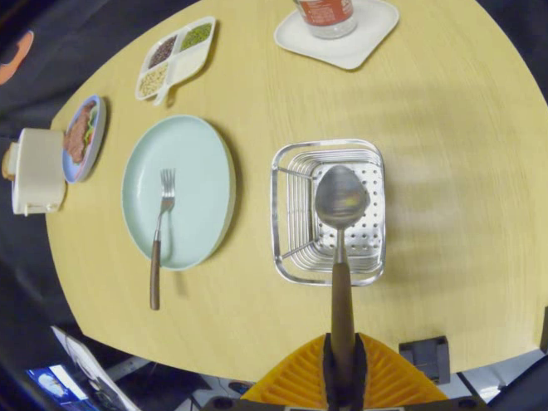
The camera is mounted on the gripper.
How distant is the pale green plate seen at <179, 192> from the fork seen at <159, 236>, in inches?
2.7 inches.
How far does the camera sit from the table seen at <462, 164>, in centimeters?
20.3 centimeters.
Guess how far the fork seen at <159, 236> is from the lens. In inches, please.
12.7 inches.
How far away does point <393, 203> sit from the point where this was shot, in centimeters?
22.9 centimeters.
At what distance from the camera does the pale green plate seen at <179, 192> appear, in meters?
0.330 meters.
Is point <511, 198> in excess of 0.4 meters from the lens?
No.
